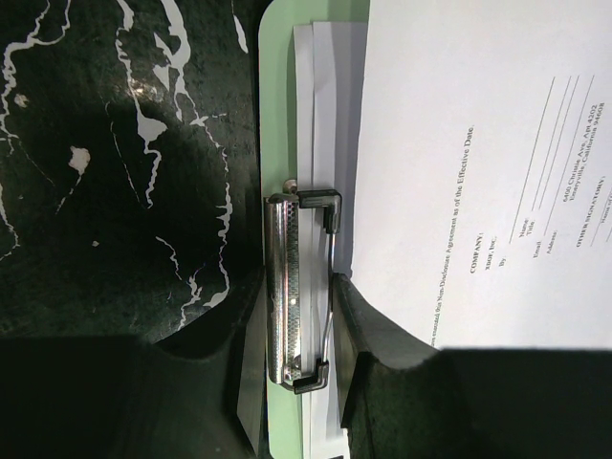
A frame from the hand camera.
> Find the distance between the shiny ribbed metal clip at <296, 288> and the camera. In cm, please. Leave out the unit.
15.0
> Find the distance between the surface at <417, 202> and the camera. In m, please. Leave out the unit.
0.161
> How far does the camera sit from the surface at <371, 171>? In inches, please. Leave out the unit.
5.9
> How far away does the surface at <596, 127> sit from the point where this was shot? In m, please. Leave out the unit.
0.169
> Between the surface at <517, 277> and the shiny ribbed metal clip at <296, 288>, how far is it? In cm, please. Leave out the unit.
12.3
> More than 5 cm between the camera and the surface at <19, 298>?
Yes
